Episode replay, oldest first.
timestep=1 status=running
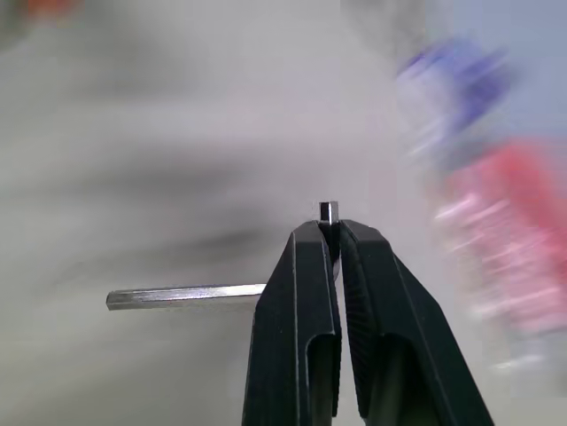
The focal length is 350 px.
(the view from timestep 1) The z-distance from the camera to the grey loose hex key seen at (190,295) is 9.0 cm.
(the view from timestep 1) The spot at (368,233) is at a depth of 8.2 cm.
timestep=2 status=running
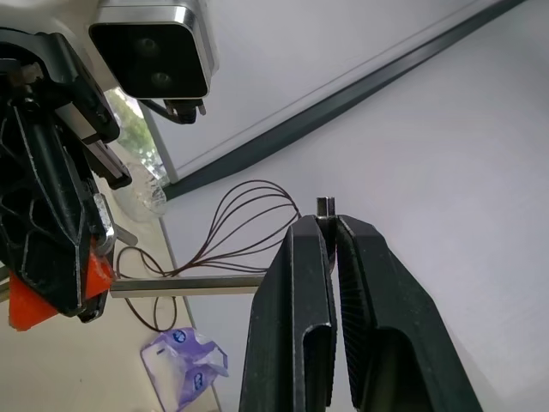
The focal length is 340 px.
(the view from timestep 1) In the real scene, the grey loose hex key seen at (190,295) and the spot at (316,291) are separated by 3.9 cm, point to point.
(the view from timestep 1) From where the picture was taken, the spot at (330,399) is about 6.4 cm away.
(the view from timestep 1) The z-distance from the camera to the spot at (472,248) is 25.9 cm.
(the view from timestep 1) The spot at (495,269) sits 26.3 cm from the camera.
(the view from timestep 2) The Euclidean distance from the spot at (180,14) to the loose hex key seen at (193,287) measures 10.3 cm.
